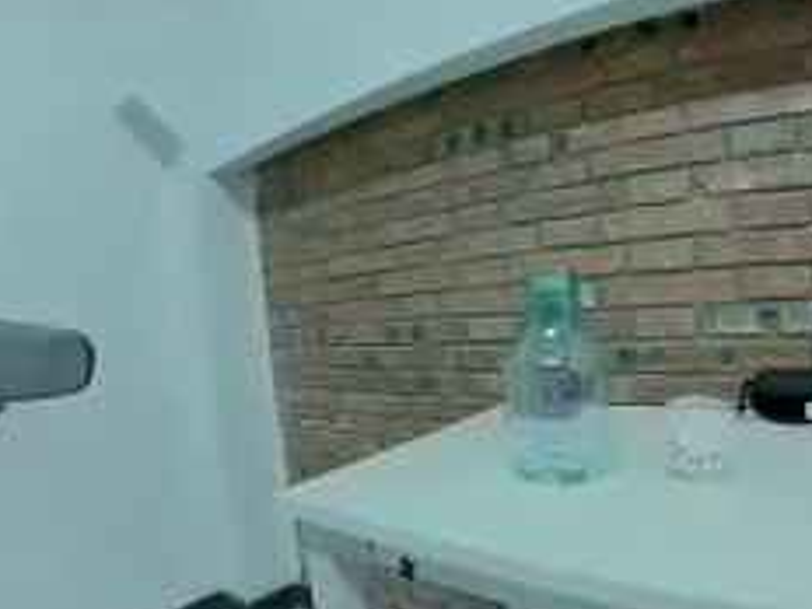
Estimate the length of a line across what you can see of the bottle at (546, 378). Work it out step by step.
Real size ≈ 11.5 cm
Opposite edges: (505, 378), (607, 378)
Size in the image = 607 − 505 = 102 px
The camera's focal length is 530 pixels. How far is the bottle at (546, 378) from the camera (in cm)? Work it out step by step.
Distance = focal length × real size / size in the image = 530 × 11.5 / 102 = 59.8 cm
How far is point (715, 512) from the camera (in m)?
0.46
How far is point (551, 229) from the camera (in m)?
0.98
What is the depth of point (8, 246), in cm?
119.5
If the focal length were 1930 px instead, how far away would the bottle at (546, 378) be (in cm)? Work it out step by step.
Distance = focal length × real size / size in the image = 1930 × 11.5 / 102 = 217.6 cm
